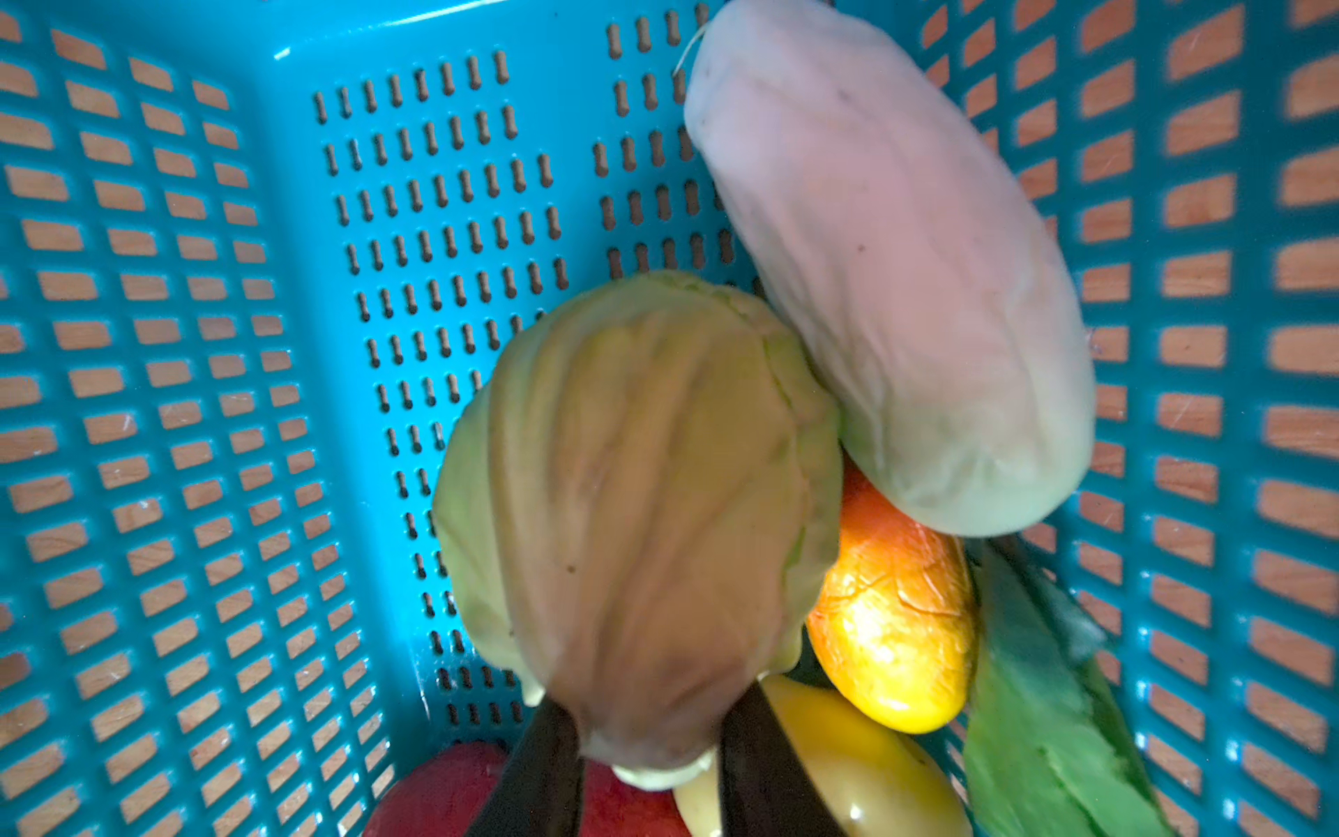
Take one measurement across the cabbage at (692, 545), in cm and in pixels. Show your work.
Real size ≈ 7.2 cm
Opposite edges: (496, 370), (799, 640)
Size in pixels = √((799 - 496)² + (640 - 370)²) = 406 px
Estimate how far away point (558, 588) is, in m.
0.07
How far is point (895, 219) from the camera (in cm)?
8.7
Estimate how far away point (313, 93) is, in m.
0.15
